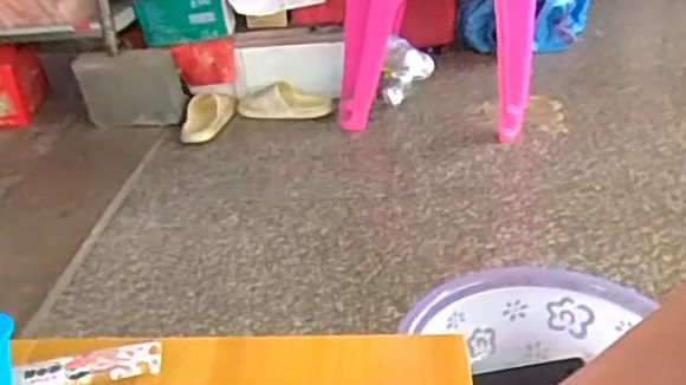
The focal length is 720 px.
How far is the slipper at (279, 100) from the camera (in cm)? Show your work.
Edges: (238, 101), (332, 101)
Physical size across the view ≈ 23.7 cm
Size in pixels = 332 - 238 = 94 px
Distance from the camera = focal length × physical size / size in pixels = 720 × 23.7 / 94 = 181.5 cm
